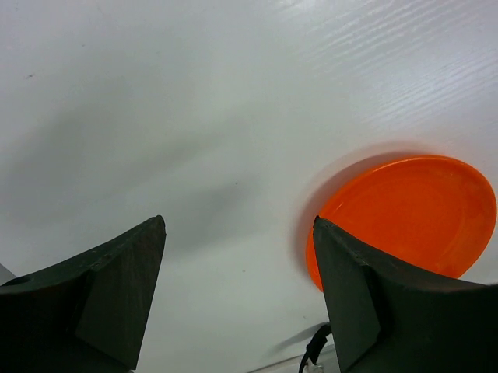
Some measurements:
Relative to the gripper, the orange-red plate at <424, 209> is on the right.
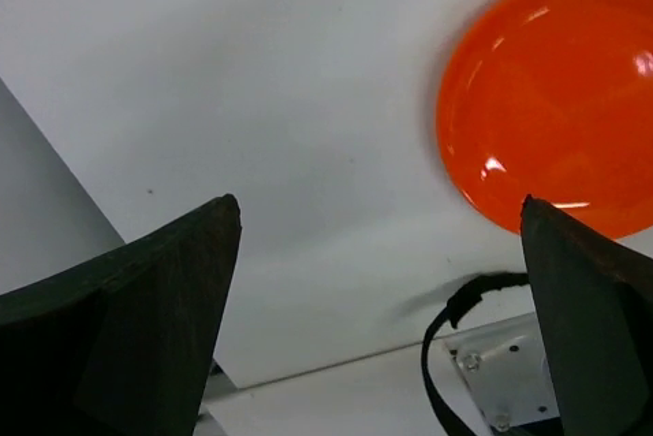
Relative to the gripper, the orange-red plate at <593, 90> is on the right.
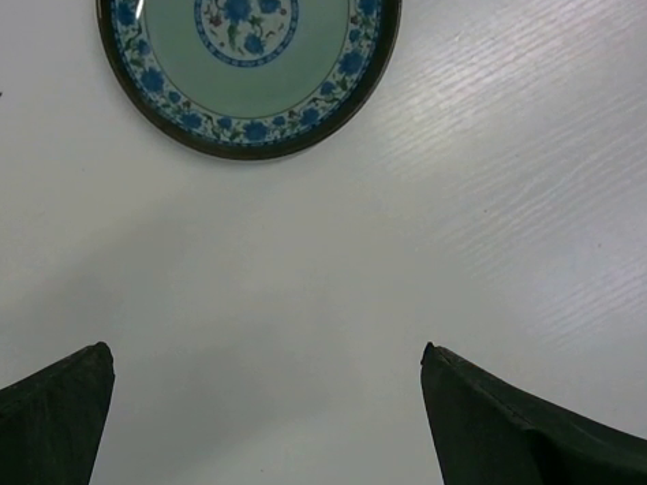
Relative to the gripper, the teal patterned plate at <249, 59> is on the left.
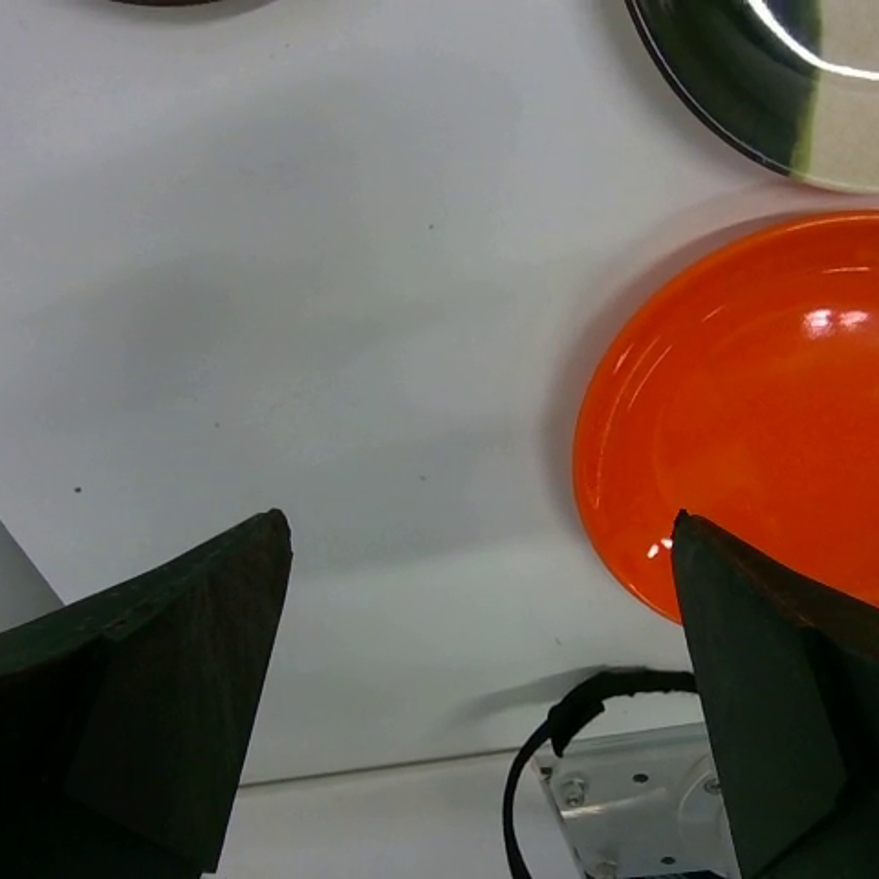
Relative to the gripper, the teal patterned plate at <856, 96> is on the right.
